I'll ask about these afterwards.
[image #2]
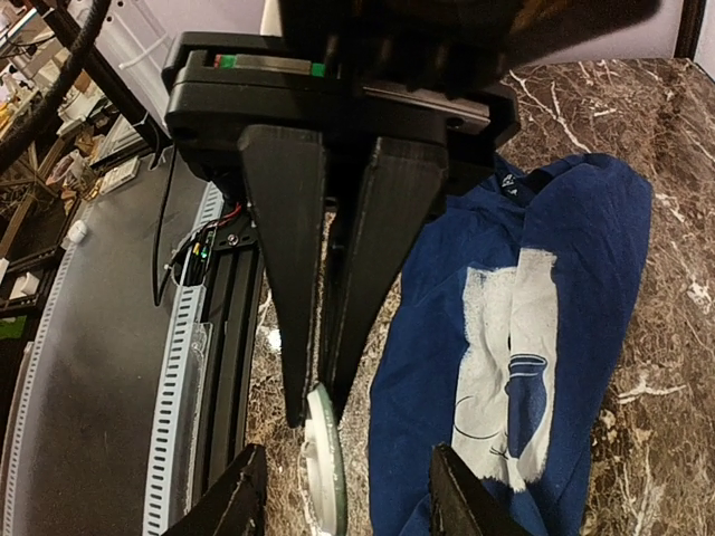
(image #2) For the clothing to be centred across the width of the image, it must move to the left.
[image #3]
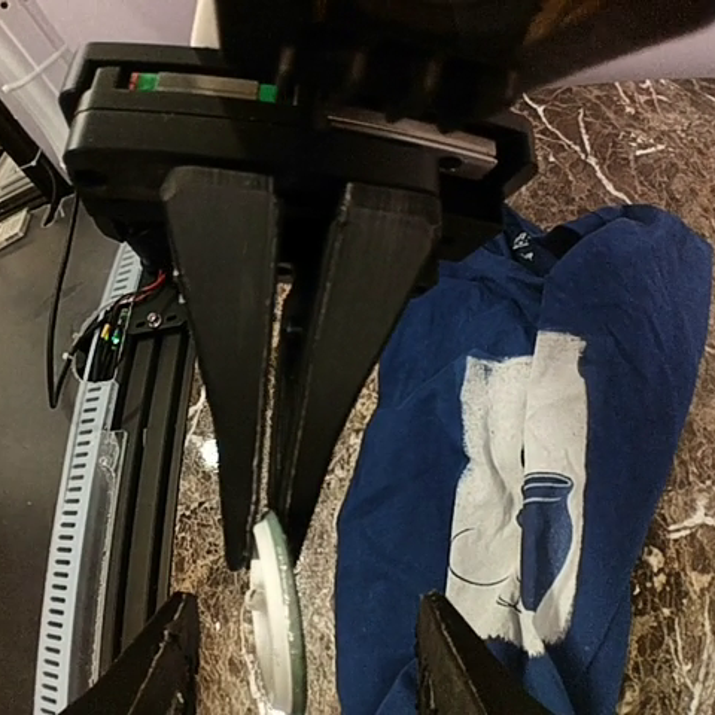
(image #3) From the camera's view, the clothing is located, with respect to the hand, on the right.
